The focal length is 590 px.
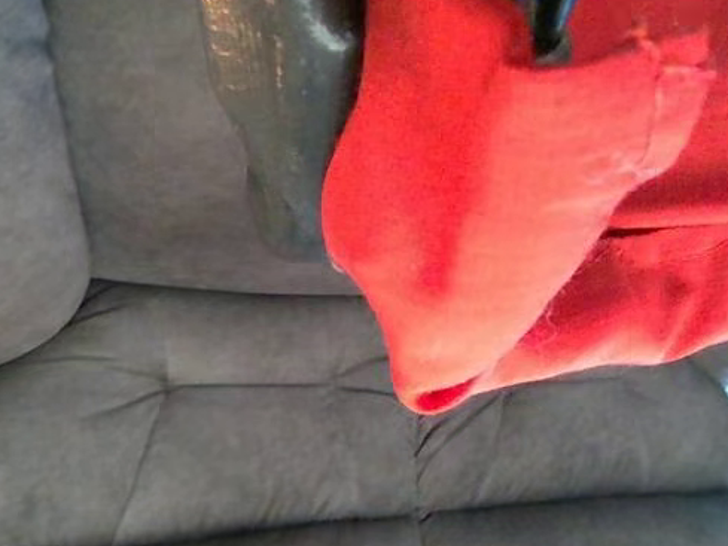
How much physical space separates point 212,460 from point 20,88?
520mm

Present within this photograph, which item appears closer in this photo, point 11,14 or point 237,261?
point 11,14

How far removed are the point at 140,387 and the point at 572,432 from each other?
67.9 cm

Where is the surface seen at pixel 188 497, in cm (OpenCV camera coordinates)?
(-22.8, 29.2, 74.7)

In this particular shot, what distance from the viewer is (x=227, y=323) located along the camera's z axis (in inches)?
31.29

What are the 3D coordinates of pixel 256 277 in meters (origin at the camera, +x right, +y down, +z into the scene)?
(-0.142, 0.007, 0.775)

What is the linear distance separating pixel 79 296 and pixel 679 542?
39.56 inches

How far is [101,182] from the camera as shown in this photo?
0.569 m

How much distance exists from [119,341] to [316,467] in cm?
31.9

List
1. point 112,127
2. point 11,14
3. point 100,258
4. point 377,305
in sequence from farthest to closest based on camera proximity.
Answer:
point 100,258, point 112,127, point 11,14, point 377,305

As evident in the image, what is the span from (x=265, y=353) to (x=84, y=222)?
298 mm

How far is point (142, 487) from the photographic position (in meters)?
0.726

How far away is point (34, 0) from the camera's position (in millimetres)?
382

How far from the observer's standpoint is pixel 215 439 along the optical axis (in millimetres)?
770

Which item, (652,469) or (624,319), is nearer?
(624,319)

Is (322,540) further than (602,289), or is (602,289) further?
(322,540)

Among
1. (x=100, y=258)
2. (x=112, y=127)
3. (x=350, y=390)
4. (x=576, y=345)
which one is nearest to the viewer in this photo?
(x=576, y=345)

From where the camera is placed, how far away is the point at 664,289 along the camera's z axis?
0.098 m

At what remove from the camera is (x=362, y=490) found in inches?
33.51

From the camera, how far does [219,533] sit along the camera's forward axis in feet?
2.501

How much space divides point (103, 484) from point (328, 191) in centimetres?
76.6

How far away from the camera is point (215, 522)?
29.90 inches

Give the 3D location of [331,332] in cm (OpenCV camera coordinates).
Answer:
(-4.9, 8.8, 85.6)
